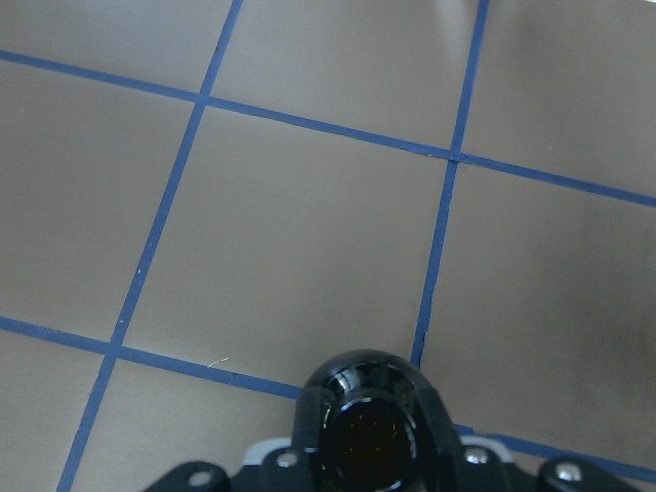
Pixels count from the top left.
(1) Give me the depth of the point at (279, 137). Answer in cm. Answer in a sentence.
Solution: The point at (279, 137) sits about 44.4 cm away.
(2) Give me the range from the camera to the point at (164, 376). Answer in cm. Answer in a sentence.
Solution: It's about 38.0 cm away.
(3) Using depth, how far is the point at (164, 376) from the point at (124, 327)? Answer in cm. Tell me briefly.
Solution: Close to 5.3 cm.
